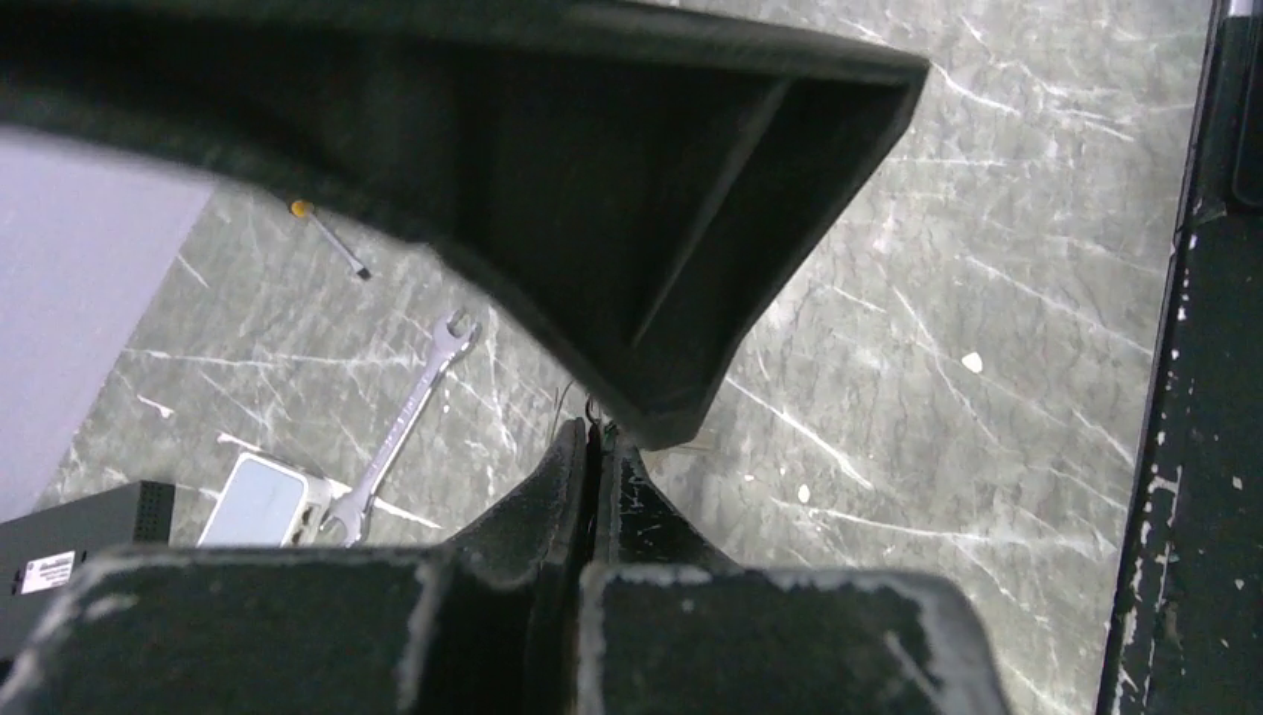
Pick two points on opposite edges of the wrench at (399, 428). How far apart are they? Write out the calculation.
True size ≈ 14.2 cm
Edges: (342, 528), (455, 333)
Size in the image = √((455 - 342)² + (528 - 333)²) = 225 px
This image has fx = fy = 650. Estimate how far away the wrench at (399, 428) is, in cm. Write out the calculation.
Distance = focal length · true size / size in the image = 650 · 14.2 / 225 = 41.0 cm
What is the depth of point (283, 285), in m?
0.506
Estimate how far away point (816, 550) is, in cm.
31.3
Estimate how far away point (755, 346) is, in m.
0.360
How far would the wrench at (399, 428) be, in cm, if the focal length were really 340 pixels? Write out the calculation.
Distance = focal length · true size / size in the image = 340 · 14.2 / 225 = 21.5 cm
